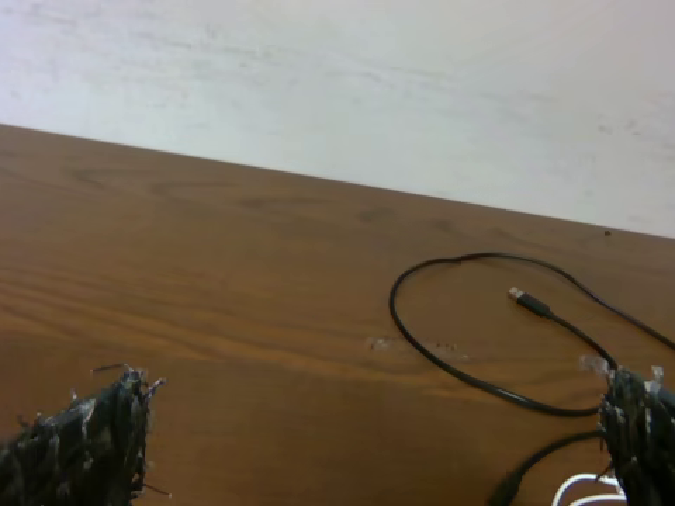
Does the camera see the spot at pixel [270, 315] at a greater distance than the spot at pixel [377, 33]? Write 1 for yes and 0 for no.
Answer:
0
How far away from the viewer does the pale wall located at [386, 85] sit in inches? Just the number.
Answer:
21.0
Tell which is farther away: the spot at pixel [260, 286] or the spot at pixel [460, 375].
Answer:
spot at pixel [260, 286]
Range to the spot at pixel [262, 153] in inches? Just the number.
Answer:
23.4
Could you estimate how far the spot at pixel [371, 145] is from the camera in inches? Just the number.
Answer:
22.5
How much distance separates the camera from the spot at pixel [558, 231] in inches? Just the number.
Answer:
22.4
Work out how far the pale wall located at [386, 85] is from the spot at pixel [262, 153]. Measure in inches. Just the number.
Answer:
7.1
